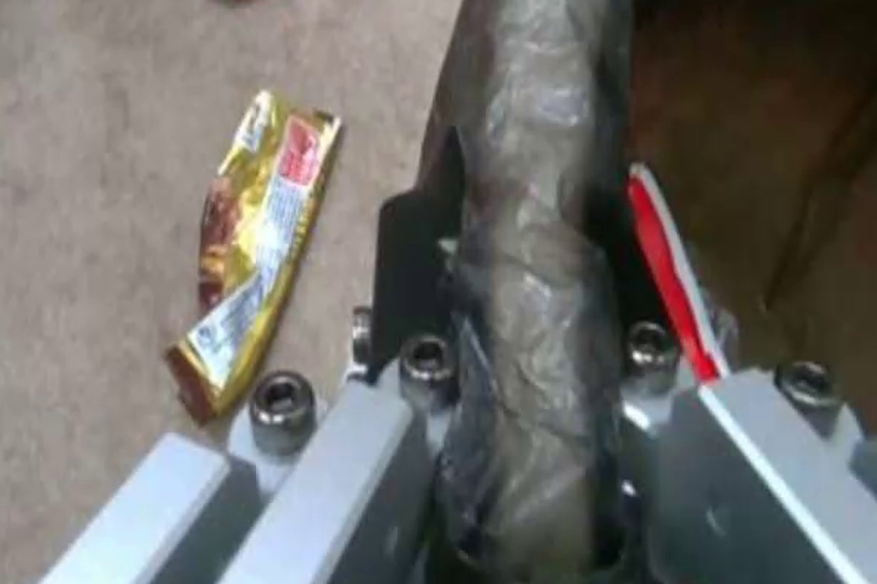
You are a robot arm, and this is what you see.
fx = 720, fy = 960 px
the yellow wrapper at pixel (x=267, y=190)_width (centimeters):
6.2
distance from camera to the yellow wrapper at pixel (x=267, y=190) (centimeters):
49.6
